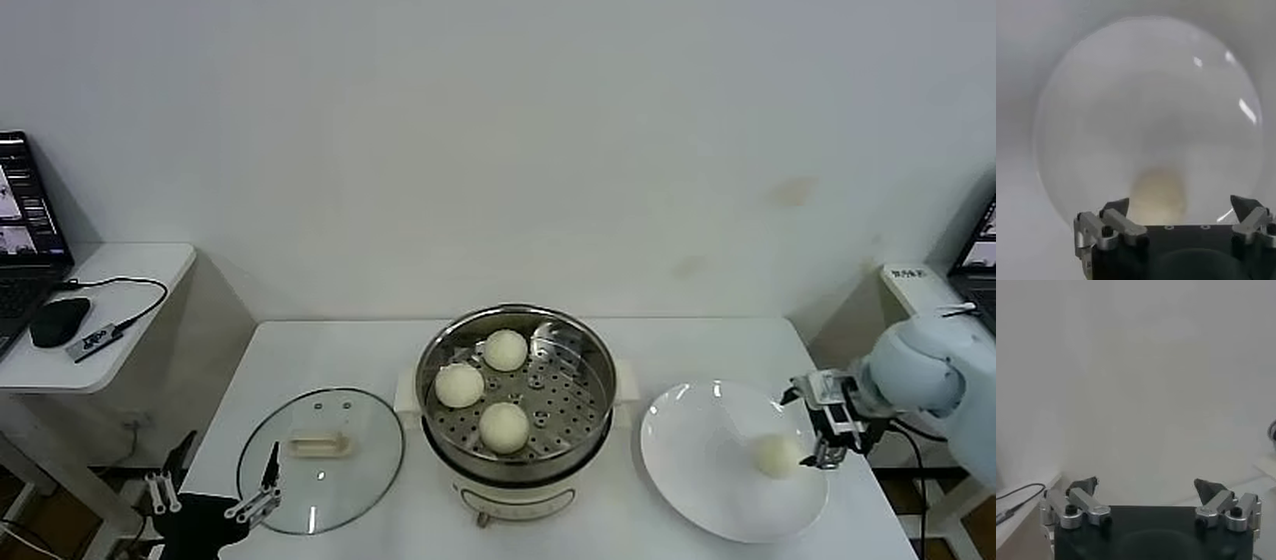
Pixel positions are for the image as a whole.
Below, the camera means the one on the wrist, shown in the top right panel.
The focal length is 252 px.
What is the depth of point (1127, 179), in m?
0.34
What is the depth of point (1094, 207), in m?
0.32
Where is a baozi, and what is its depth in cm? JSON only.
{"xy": [1160, 195], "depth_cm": 35.3}
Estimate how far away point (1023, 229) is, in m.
0.30
